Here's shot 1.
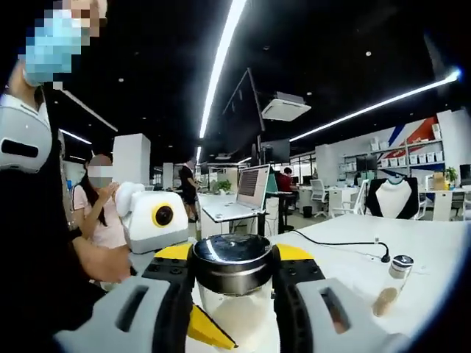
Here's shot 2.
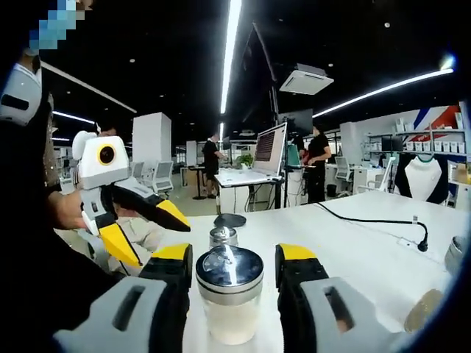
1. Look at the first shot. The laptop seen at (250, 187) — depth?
0.92 metres
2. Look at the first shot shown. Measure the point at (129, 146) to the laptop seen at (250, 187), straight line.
4.90 metres
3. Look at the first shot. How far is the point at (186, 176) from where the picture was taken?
3.70 metres
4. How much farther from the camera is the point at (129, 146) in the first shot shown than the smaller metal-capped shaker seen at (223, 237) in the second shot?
3.98 metres
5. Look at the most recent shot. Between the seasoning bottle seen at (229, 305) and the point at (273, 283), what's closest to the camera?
the seasoning bottle seen at (229, 305)
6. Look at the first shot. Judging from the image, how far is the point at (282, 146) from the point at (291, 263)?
2.14 metres
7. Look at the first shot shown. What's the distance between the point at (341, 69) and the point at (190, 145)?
5.58 metres
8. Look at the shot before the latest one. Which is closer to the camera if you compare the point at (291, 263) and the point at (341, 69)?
the point at (291, 263)
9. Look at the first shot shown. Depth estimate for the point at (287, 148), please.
2.01 metres
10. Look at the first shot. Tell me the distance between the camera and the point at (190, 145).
5.92 metres
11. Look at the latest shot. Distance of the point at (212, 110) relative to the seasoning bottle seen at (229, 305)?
5.49 metres
